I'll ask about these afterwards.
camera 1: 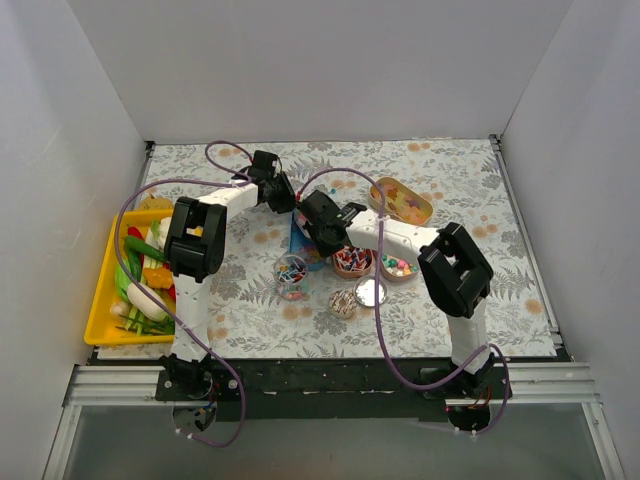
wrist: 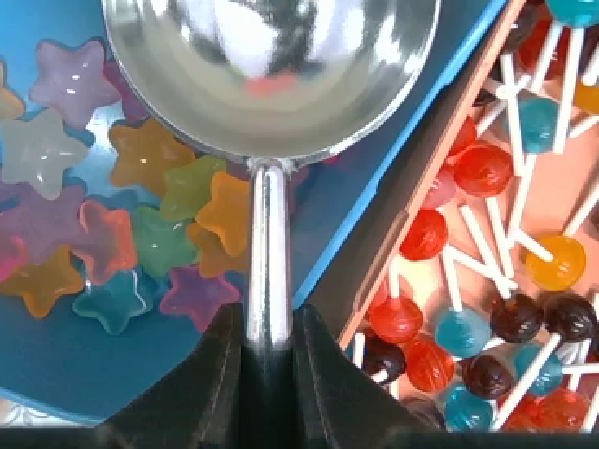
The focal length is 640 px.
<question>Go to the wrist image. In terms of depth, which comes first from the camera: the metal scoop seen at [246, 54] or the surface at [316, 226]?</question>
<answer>the metal scoop seen at [246, 54]</answer>
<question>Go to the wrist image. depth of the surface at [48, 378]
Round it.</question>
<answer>16 centimetres</answer>
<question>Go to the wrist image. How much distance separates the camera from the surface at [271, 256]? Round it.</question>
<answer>12 centimetres</answer>
